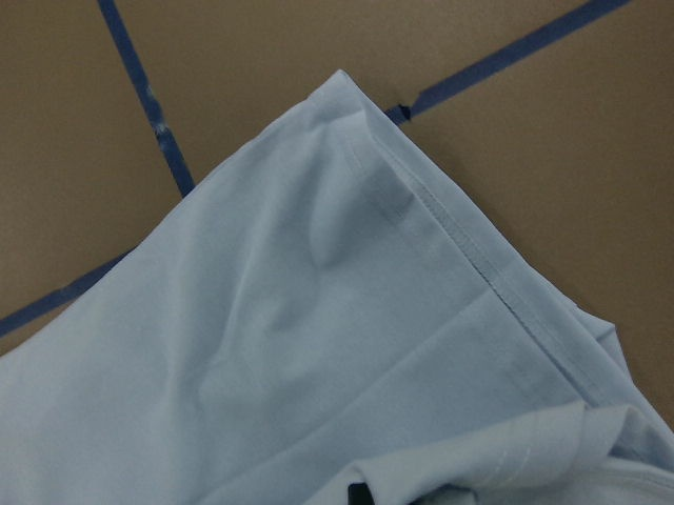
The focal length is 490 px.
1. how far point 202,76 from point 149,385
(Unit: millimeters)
176 mm
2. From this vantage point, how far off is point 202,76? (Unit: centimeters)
28.0 cm
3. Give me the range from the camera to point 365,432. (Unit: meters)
0.237 m
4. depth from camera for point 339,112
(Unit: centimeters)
24.5 cm
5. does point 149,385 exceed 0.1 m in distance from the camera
yes
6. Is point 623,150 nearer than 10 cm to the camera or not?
no
